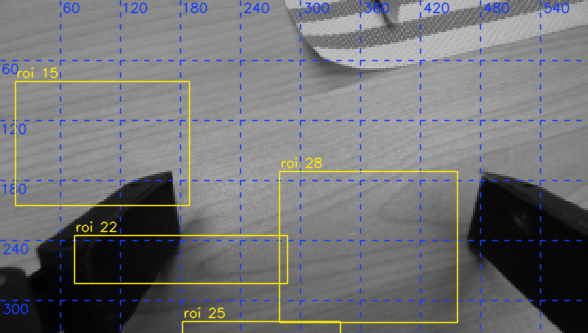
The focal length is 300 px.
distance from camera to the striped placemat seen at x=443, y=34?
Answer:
The striped placemat seen at x=443, y=34 sits about 13.5 cm away.
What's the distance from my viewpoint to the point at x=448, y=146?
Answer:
The depth is 11.0 cm.
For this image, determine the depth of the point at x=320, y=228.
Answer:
It's roughly 9.7 cm from the lens.
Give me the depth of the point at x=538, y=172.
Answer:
That's 10.6 cm.
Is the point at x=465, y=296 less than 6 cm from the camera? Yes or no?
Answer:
no
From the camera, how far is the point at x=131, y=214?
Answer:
Maybe 6.5 cm.
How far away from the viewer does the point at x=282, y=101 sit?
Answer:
Maybe 11.9 cm.
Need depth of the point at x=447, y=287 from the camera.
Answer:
Depth: 8.9 cm.
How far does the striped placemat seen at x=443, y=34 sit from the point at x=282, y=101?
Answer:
Somewhere around 8.1 cm.
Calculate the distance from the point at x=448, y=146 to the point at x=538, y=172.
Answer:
~3.2 cm
